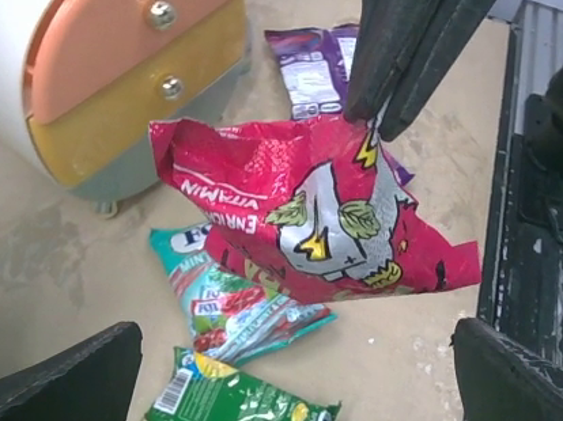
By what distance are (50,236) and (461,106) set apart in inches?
19.55

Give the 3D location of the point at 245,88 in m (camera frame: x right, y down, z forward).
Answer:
(-0.042, -0.145, 0.652)

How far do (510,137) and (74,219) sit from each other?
1.665ft

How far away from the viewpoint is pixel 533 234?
561 mm

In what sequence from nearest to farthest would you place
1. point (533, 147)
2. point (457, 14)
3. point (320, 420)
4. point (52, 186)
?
point (457, 14) → point (320, 420) → point (52, 186) → point (533, 147)

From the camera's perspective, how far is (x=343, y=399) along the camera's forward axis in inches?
18.07

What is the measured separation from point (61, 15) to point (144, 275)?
0.246 meters

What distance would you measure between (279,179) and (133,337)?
0.060 meters

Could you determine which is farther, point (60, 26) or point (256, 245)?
point (60, 26)

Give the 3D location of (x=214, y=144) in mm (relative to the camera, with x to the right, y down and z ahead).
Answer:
(-16, -16, 134)

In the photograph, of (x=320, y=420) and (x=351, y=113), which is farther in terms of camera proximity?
(x=320, y=420)

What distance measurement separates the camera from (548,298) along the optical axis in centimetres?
51.9

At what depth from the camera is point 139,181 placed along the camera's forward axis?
0.520 meters

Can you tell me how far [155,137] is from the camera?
13.0 centimetres

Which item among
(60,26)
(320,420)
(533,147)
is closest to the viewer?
(60,26)

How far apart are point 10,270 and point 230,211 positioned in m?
0.452

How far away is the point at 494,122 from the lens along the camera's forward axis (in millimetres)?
651

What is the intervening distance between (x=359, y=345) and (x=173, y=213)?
0.753ft

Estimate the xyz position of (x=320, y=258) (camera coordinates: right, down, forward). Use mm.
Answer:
(9, 11, 121)

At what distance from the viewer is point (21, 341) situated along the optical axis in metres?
0.472

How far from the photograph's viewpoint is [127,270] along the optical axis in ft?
1.687

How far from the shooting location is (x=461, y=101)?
66.6 centimetres
